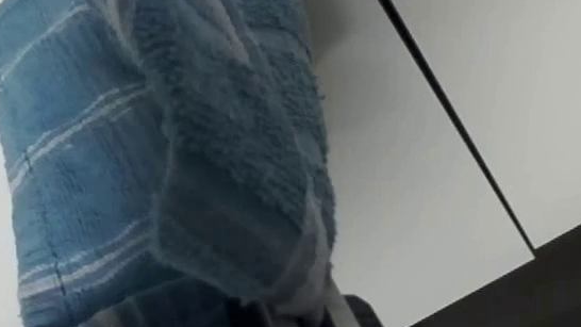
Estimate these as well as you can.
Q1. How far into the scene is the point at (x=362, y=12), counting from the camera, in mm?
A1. 563

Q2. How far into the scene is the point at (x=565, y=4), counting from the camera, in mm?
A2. 611

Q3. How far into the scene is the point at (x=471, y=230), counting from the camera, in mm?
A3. 733

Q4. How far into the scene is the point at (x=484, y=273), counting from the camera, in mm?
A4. 774

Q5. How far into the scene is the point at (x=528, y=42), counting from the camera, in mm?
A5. 622

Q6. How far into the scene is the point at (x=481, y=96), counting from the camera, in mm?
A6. 640

